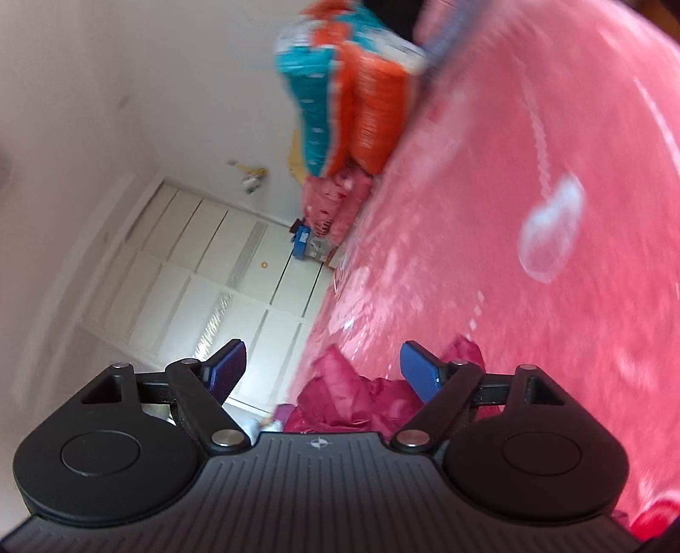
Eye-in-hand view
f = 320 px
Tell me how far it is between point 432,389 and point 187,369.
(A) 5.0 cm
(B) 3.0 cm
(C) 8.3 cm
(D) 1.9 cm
(C)
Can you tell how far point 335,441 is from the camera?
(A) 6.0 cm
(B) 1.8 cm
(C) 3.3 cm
(A)
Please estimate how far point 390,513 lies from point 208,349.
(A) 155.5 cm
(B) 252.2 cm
(B)
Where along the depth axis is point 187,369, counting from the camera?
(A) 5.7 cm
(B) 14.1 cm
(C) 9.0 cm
(C)
